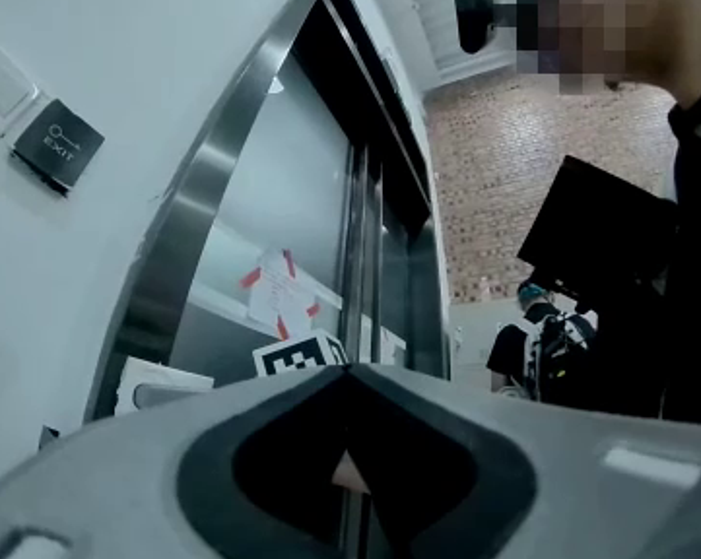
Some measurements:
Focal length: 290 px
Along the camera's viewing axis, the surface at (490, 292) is 256.7 cm out.
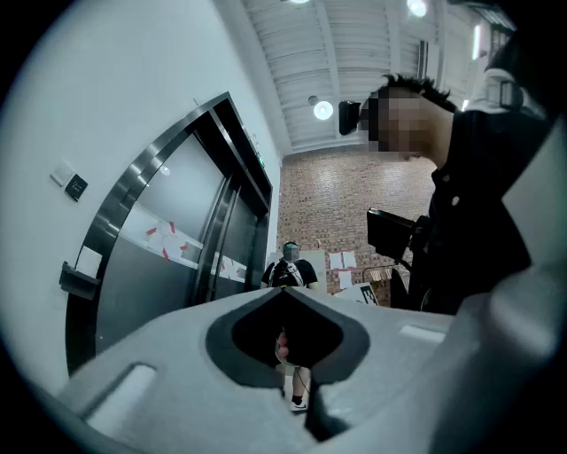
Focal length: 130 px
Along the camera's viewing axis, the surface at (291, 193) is 357.5 cm out.
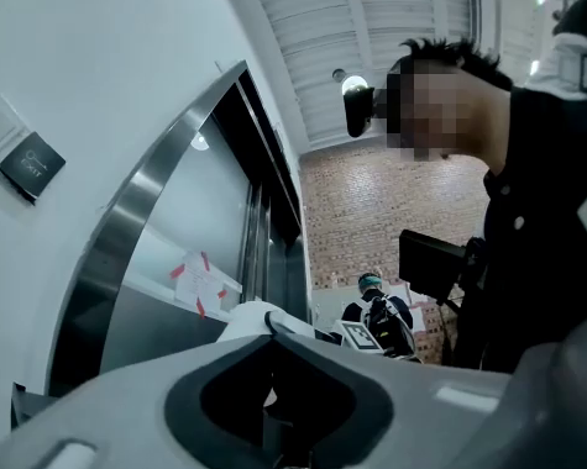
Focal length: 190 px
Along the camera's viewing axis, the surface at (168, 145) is 41.6 cm out.
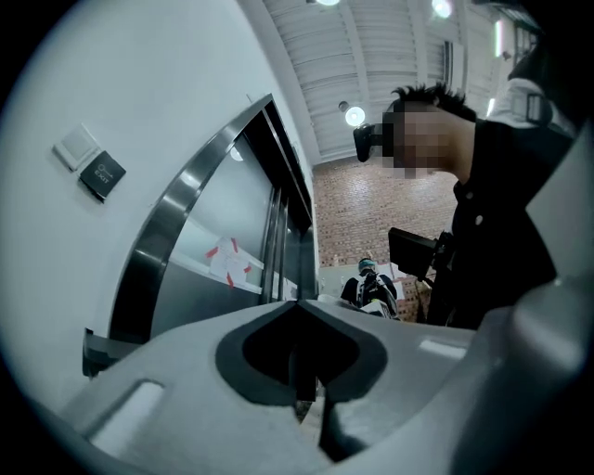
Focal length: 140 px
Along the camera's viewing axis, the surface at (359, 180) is 362.6 cm out.
